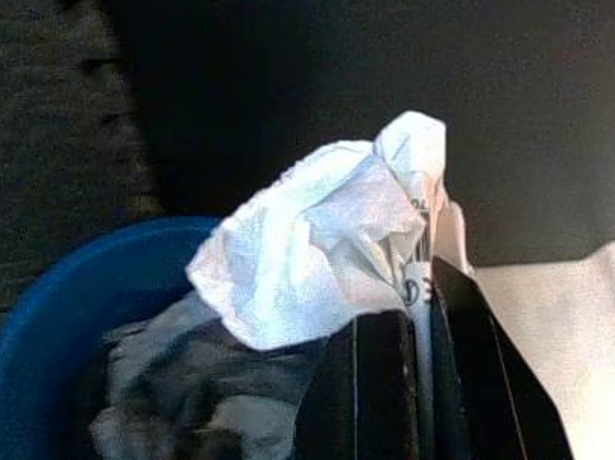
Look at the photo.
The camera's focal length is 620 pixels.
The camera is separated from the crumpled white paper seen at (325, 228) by 10.2cm.
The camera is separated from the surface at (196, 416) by 48.5cm.
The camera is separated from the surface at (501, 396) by 7.2cm.
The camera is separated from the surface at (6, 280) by 45.7cm.
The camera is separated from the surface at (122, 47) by 31.7cm.
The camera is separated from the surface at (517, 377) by 7.7cm.
